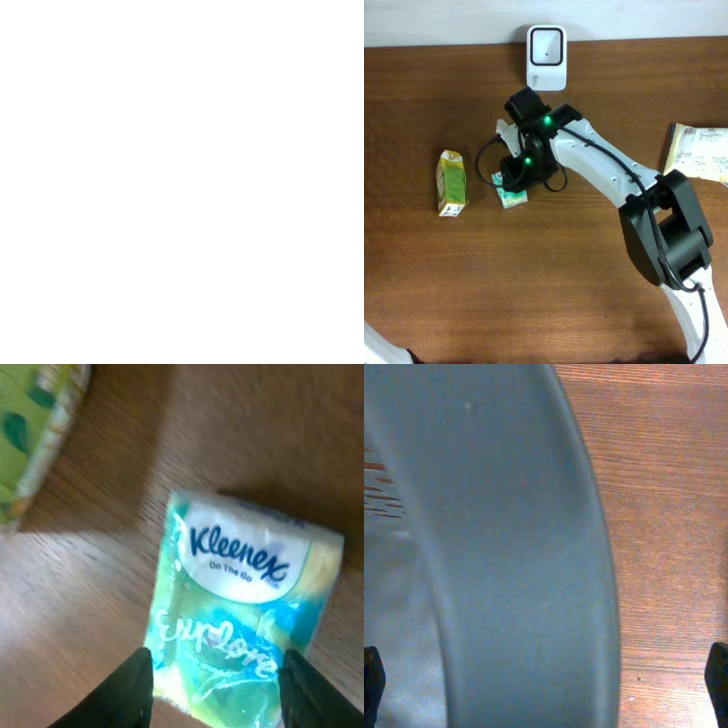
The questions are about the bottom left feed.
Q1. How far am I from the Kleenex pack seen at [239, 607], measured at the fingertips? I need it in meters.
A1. 0.019 m

